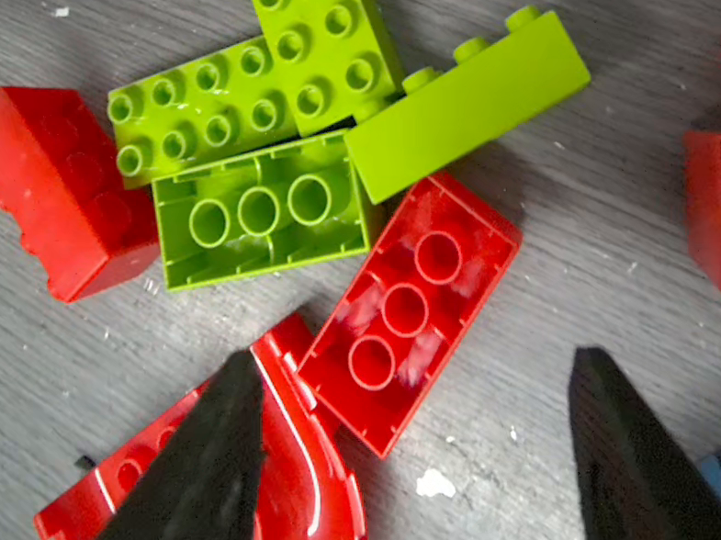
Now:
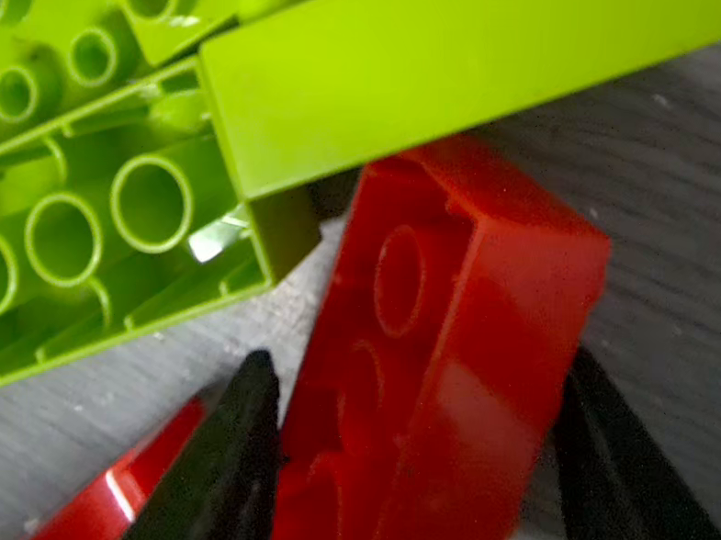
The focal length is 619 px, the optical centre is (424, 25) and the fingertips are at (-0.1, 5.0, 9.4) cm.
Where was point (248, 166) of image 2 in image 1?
[370, 189]
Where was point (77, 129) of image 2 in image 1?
[274, 156]
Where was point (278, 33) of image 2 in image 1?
[376, 126]
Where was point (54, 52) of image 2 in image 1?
[238, 110]
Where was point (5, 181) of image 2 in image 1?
[205, 177]
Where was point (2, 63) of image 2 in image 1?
[208, 114]
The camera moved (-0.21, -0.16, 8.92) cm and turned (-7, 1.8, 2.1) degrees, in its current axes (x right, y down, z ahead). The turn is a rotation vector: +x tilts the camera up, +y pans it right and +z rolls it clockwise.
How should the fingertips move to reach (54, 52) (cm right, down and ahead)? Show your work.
Match in image 1: (238, 110)
Lens distortion: small
With the camera's turn undone = (238, 110) rotated by (7, -1.8, -2.1) degrees = (220, 41)
Disparity in x = 220 - 54 = 166 px
Pixels from centre = 220 - 424 = -204 px
Depth = (focal length · move right - pixels from centre · move ahead) / disparity = (619 · (-0.21) - (-204) · 8.92) / 166 = (-129.99 - (-1819.68)) / 166 = 1689.69 / 166 = 10.2 cm
Right of the camera = (x - centre x) · depth / focal length = (54 - 424) · 10.2 / 619 = -6.1 cm
Down from the camera = (y - centre y) · depth / focal length = (52 - 25) · 10.2 / 619 = 0.4 cm
From the fingertips = (right, down, depth) - fingertips = (-6.1, 0.4, 10.2) - (-0.1, 5.0, 9.4) = (-6.0, -4.6, 0.8) cm
If I closed now, would that point be between the fingertips? no
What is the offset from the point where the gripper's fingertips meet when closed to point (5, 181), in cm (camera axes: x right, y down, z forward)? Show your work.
Match in image 1: (205, 177)
Lens distortion: small
With the camera's turn undone = (205, 177) rotated by (7, -1.8, -2.1) degrees = (192, 108)
Disparity in x = 192 - 5 = 187 px
Pixels from centre = 192 - 424 = -232 px
Depth = (focal length · move right - pixels from centre · move ahead) / disparity = (619 · (-0.21) - (-232) · 8.92) / 187 = (-129.99 - (-2069.44)) / 187 = 1939.45 / 187 = 10.4 cm
Right of the camera ≈ -7.0 cm
Down from the camera ≈ 2.4 cm
From the fingertips = (right, down, depth) - fingertips = (-7.0, 2.4, 10.4) - (-0.1, 5.0, 9.4) = (-6.9, -2.6, 1.0) cm
If I closed now, would that point be between the fingertips? no
